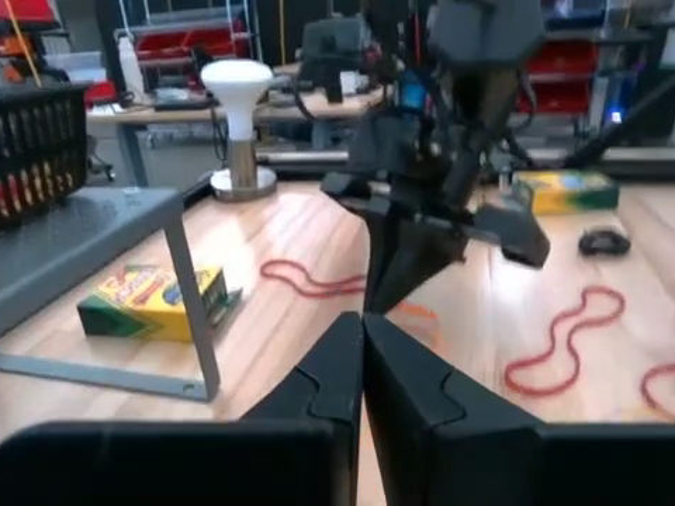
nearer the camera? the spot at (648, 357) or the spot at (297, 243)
the spot at (648, 357)
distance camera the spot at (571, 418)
257mm
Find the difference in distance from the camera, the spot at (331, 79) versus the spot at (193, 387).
1715mm
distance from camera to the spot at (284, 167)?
731mm
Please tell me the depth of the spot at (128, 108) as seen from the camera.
2222mm
